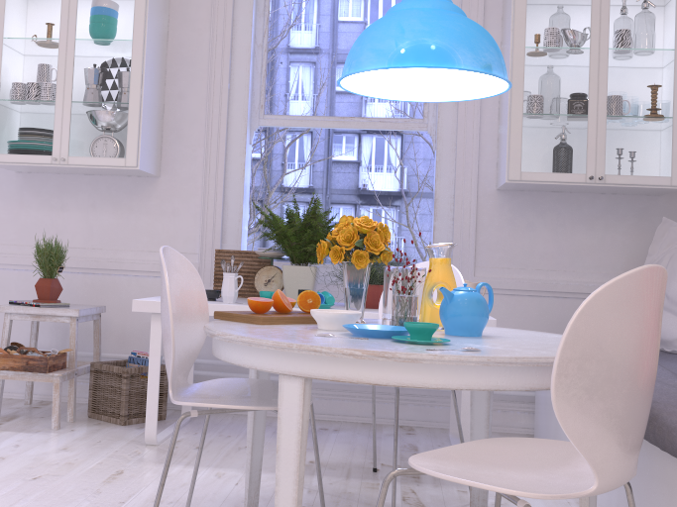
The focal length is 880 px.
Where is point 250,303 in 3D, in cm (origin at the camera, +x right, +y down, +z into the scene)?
(-26, 15, 263)

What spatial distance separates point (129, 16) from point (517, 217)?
2.24 meters

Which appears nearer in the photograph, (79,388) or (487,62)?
(487,62)

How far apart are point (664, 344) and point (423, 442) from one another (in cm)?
117

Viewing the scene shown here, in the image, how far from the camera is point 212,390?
101 inches

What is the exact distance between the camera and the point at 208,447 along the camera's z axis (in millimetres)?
3790

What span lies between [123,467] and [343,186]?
4963 mm

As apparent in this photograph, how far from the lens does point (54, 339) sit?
4753 millimetres

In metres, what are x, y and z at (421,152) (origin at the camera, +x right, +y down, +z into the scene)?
(0.75, -0.91, 7.97)

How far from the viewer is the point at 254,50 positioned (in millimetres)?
4836

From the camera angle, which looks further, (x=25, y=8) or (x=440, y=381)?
(x=25, y=8)

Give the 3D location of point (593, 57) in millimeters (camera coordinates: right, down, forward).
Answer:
(1204, -928, 4194)

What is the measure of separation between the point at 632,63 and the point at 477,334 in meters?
2.26

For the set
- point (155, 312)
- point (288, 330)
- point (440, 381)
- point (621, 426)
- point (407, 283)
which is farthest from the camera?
point (155, 312)

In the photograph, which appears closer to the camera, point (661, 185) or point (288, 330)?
point (288, 330)

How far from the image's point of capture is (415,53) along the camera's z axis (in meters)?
2.63

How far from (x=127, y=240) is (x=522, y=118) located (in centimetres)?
217

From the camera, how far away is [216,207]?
4.70 meters

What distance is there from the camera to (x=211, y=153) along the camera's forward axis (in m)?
4.70

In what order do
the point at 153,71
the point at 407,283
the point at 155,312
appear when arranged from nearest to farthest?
the point at 407,283 → the point at 155,312 → the point at 153,71

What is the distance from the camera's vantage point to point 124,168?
14.3 feet

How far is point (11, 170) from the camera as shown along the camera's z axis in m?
4.78

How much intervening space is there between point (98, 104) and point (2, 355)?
1.32 metres
